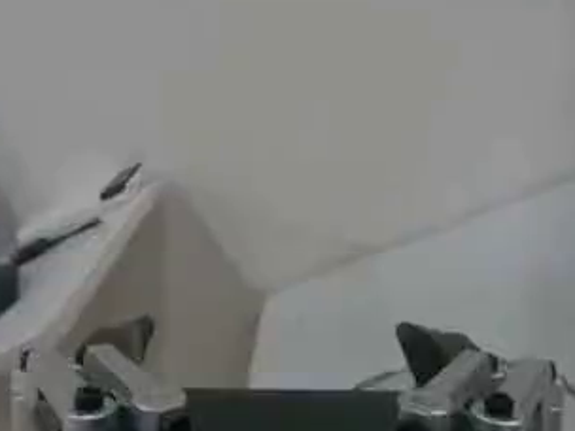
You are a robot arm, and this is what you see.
What is the depth value of the spot at (203,343)? [m] Answer in a sentence. Answer: The image puts the spot at (203,343) at a depth of 0.909 m.
What is the depth value of the spot at (199,216)? [m] Answer in a sentence. Answer: The image puts the spot at (199,216) at a depth of 0.824 m.
What is the depth value of the spot at (360,339)? [m] Answer in a sentence. Answer: The image puts the spot at (360,339) at a depth of 0.666 m.
What is the depth value of the spot at (311,278)? [m] Answer in a sentence. Answer: The image puts the spot at (311,278) at a depth of 0.832 m.
What is the depth value of the spot at (507,312)? [m] Answer in a sentence. Answer: The image puts the spot at (507,312) at a depth of 0.594 m.
What is the depth value of the spot at (500,216)? [m] Answer in a sentence. Answer: The image puts the spot at (500,216) at a depth of 0.737 m.
What distance is the spot at (25,193) from the camera at? [m] Answer in a sentence. Answer: In this image, the depth of the spot at (25,193) is roughly 0.840 m.
Find the distance between the spot at (311,278) and the spot at (203,343). [m] Answer in a sentence. Answer: Measured in 3D, the distance from the spot at (311,278) to the spot at (203,343) is 0.199 m.
